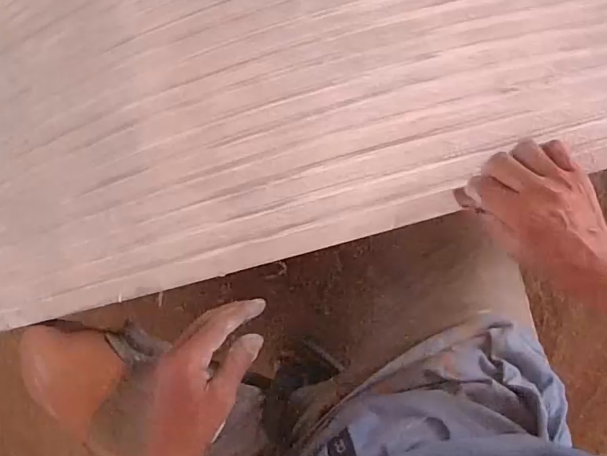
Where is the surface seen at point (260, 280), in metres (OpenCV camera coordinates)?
(-0.070, 0.083, 0.782)

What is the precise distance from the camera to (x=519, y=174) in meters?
0.34

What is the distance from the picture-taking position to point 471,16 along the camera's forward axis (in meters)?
0.40

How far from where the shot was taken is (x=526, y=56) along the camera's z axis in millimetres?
389

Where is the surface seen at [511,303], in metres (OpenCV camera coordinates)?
(0.223, 0.086, 0.496)

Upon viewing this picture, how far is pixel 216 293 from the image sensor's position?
2.664 ft

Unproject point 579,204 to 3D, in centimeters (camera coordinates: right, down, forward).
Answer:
(20.3, -1.6, 32.2)

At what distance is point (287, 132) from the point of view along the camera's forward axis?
0.44m

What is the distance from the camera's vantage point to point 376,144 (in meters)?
0.43

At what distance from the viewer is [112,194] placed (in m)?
0.48

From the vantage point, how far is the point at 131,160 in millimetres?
473

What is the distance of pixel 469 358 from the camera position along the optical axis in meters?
0.45
